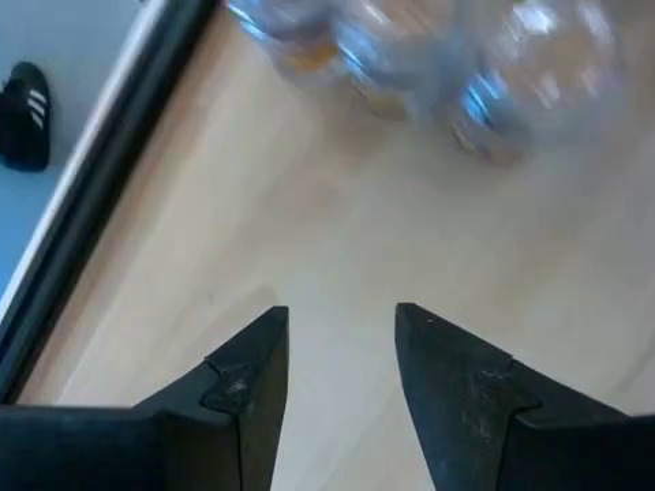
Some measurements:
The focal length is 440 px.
depth to the spot at (629, 172) ... 17 cm.
far object the spot at (610, 222) vs the spot at (408, 62) ... The spot at (610, 222).
the spot at (118, 36) distance to camera ... 110 cm.
the spot at (381, 452) or the spot at (86, 426) farther away ... The spot at (381, 452).
